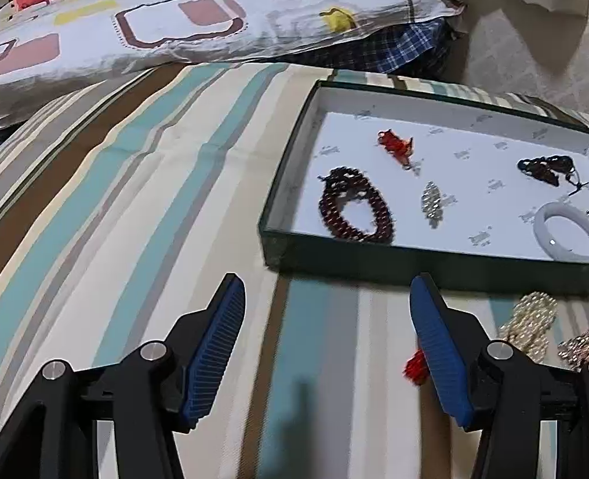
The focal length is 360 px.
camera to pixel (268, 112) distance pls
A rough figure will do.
Pixel (268, 112) lies at roughly 35 centimetres from the camera.

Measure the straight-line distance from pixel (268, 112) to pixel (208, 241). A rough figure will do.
Pixel (208, 241) lies at a distance from pixel (268, 112) of about 18 centimetres.

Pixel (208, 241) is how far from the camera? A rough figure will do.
From the look of it, pixel (208, 241) is 23 centimetres from the camera.

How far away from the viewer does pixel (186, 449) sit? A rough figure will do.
Relative to the camera, pixel (186, 449) sits at a depth of 14 centimetres.

